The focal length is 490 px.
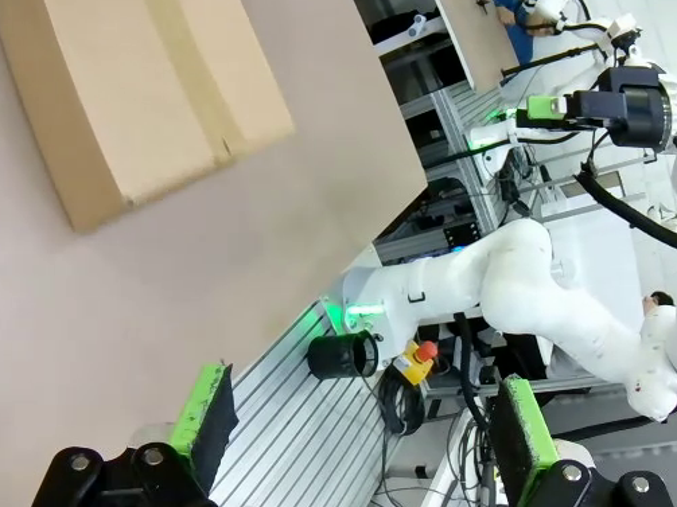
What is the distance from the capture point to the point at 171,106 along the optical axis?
408 mm

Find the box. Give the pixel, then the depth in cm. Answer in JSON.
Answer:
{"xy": [135, 67], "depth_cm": 38.2}

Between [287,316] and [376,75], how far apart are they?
57.7 cm

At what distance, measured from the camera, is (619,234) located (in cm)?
172.1

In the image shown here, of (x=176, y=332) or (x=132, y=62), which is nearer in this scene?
(x=132, y=62)

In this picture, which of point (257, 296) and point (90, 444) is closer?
point (90, 444)

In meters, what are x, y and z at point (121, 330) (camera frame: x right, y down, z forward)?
(-0.211, 0.074, 0.441)

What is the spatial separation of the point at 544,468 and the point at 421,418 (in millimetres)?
1070

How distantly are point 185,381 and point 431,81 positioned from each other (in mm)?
2729

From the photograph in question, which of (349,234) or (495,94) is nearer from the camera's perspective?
(349,234)

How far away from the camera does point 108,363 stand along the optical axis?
0.42m

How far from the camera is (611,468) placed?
2.49m

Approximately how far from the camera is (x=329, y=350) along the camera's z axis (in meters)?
0.84

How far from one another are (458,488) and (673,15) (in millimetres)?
3144

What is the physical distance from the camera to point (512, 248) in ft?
2.60

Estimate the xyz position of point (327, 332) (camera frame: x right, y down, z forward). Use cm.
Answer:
(-2.0, 14.9, 90.9)

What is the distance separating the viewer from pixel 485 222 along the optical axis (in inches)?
72.32

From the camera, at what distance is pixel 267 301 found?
23.99 inches
